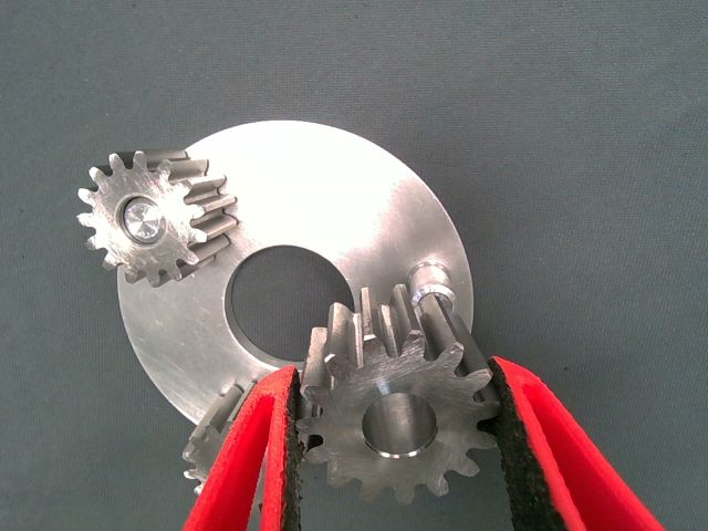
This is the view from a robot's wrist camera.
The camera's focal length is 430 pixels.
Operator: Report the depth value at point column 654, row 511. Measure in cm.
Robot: 18.0 cm.
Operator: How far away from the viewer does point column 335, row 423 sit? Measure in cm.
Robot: 8.8 cm.
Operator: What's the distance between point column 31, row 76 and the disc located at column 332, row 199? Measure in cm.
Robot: 11.9 cm.
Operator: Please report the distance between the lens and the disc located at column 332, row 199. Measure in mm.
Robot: 149 mm.
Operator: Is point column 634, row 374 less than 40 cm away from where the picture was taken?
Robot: Yes.
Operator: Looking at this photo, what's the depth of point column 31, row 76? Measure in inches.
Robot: 6.0 in.
